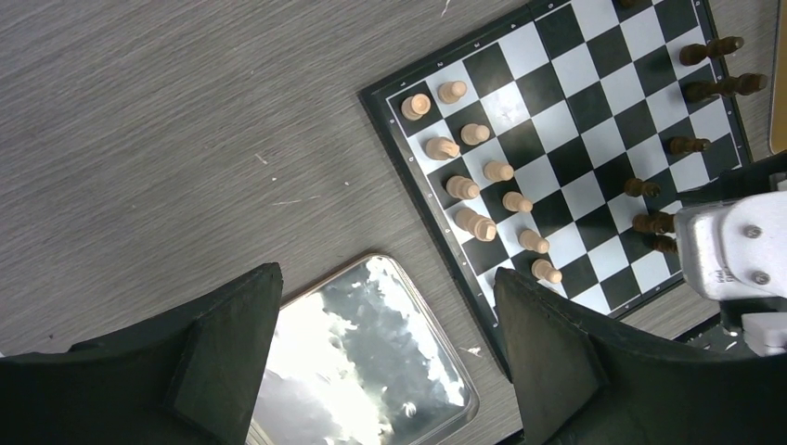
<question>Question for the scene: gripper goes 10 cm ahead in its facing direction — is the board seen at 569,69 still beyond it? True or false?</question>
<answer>true</answer>
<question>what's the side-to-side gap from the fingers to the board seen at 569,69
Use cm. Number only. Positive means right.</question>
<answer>14.2</answer>
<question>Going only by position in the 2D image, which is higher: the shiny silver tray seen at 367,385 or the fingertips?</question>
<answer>the fingertips</answer>
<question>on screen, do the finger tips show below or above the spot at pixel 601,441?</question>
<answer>above</answer>
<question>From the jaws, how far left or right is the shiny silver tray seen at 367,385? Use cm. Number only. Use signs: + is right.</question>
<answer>-1.9</answer>
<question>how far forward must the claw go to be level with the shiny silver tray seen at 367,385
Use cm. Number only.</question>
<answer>3.5</answer>
